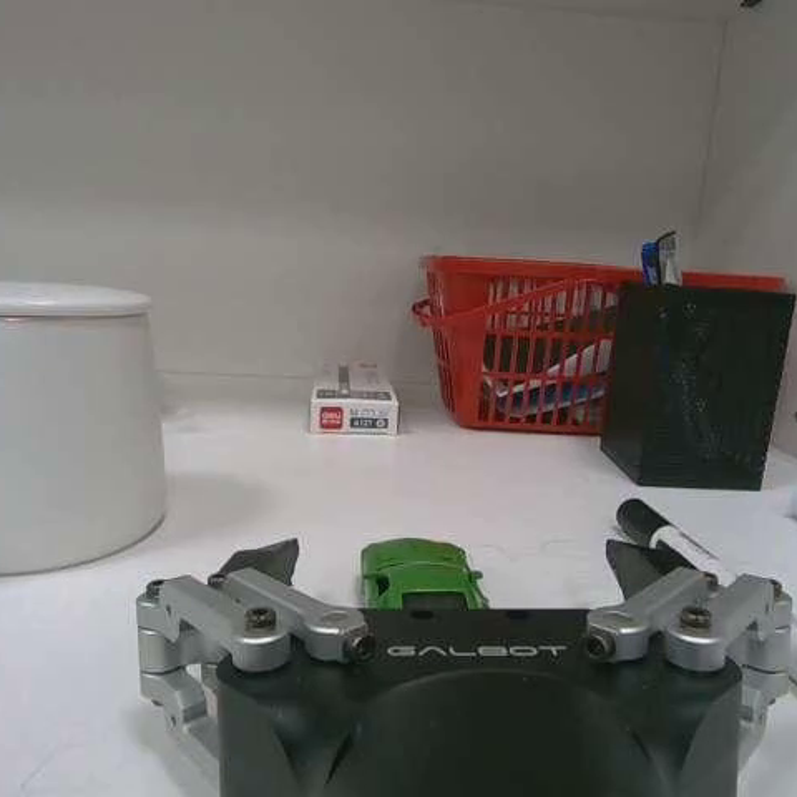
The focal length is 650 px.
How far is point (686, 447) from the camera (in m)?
0.354
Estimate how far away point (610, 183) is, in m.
0.569
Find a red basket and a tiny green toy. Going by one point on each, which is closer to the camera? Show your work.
Red basket: at (548, 357), depth ≈ 43.4 cm
Tiny green toy: at (422, 573), depth ≈ 20.3 cm
Depths: 20.3 < 43.4
Closer to the camera: tiny green toy
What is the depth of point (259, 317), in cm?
57.4
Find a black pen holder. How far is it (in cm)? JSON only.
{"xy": [696, 387], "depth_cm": 34.7}
